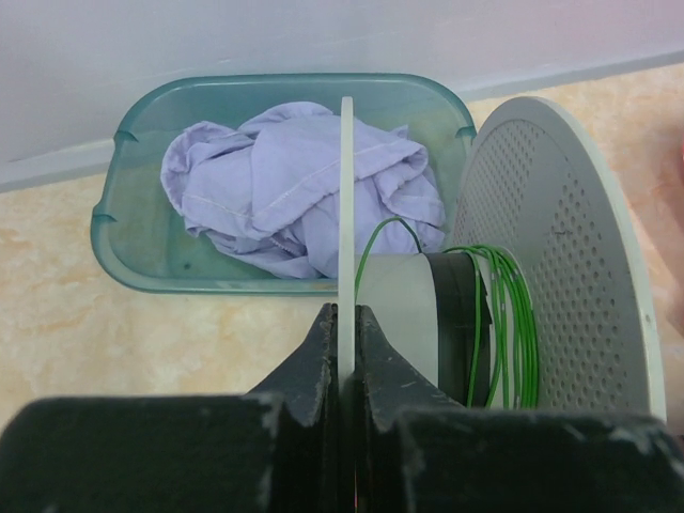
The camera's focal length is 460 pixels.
Estimate the distance that separates point (x=51, y=248) and the teal basin at pixel (x=118, y=224). 13.1 cm
Is the separation between point (x=636, y=363) and the camera under 20 cm? yep
Estimate, in the real 3D scene, the distance from point (x=124, y=35) to point (x=226, y=251). 23.5 cm
The teal basin at pixel (x=118, y=224) or point (x=650, y=137), farther from camera? point (x=650, y=137)
